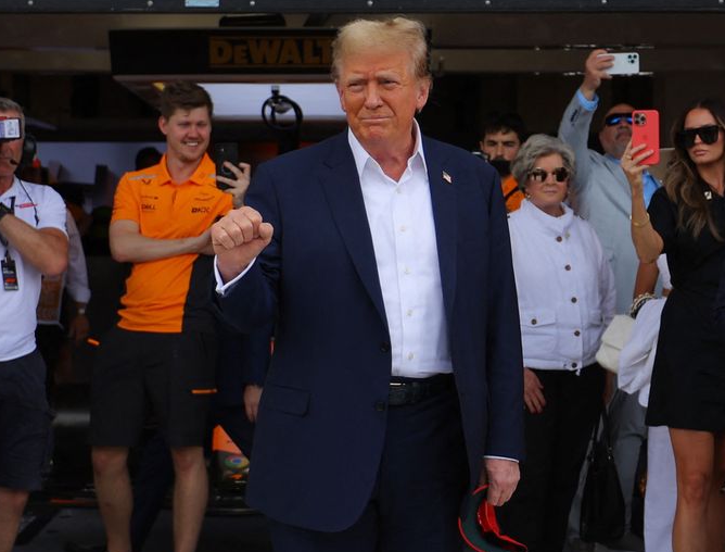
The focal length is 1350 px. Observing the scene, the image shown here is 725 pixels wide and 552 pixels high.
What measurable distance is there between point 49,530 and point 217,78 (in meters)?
2.92

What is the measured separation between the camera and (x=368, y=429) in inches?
124

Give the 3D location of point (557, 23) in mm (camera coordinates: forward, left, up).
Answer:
(9135, -1318, 1707)

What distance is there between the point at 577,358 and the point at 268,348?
83.2 inches

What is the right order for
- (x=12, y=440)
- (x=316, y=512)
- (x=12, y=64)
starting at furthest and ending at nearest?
1. (x=12, y=64)
2. (x=12, y=440)
3. (x=316, y=512)

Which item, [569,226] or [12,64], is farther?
[12,64]

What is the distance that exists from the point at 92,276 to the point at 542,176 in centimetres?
392

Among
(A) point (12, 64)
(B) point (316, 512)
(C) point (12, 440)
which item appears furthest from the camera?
(A) point (12, 64)

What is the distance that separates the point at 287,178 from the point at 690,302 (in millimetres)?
2154

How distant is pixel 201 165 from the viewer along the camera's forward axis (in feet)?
18.9

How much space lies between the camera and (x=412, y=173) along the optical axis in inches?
132

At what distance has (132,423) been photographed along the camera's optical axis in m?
5.62

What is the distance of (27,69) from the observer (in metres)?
10.8

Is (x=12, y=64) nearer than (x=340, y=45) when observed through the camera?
No

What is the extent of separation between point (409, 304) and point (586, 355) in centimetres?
258

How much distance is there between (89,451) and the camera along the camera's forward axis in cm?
793

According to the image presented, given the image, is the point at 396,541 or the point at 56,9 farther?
the point at 56,9

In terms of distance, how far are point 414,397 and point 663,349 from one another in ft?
6.57

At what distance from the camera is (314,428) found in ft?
10.5

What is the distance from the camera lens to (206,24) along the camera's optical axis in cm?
884

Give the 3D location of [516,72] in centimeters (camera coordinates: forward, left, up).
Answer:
(1081, -123, 163)

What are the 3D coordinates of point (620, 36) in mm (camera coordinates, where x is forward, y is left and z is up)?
(9110, -1741, 1616)

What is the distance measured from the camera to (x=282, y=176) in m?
3.29
